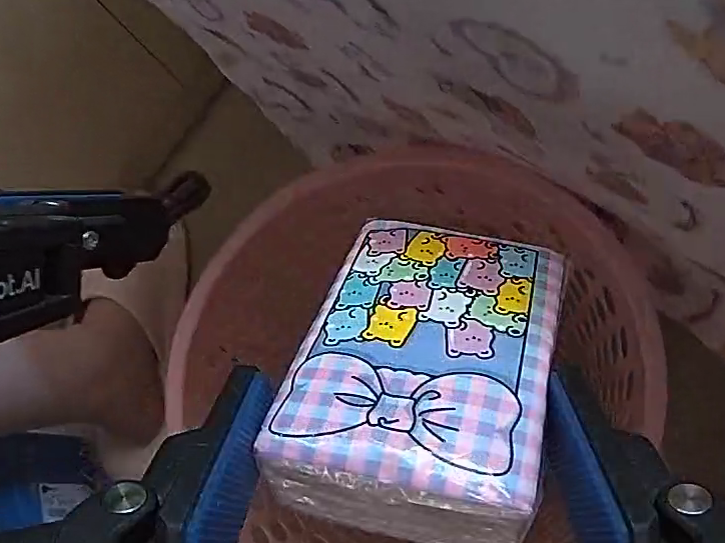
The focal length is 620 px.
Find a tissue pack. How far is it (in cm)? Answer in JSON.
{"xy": [410, 405], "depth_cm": 10.7}
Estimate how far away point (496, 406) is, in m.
0.11
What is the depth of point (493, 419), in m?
0.10
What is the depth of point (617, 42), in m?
0.10
